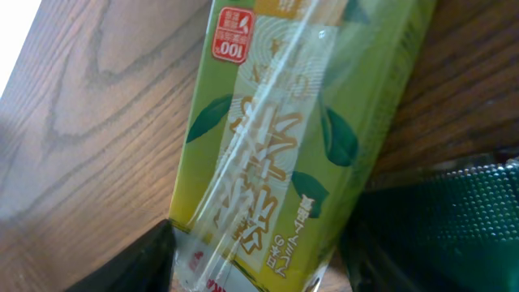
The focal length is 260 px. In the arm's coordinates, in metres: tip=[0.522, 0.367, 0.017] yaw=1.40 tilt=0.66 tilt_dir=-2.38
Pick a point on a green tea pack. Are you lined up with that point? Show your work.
Green tea pack: pixel (276, 154)
Where the gripper would land if lowered vertically: (256, 241)
Gap right in the picture ~ 0.016 m
Gap up in the picture ~ 0.033 m
Picture right, in the arm's axes = (cos(yaw), sin(yaw)) = (cos(1.40), sin(1.40)) = (0.170, 0.985)
Picture up, in the arm's axes = (-sin(yaw), cos(yaw)) = (-0.985, 0.170)
Move = gap right * picture right + gap up * picture up = 0.016 * (0.170, 0.985) + 0.033 * (-0.985, 0.170) = (-0.030, 0.021) m
New position = tip + move = (0.522, 0.367) + (-0.030, 0.021) = (0.492, 0.388) m
Distance to move = sqrt((-0.030)**2 + 0.021**2) = 0.037 m
Lined up (within 0.02 m)? 0.037 >= 0.02, so no
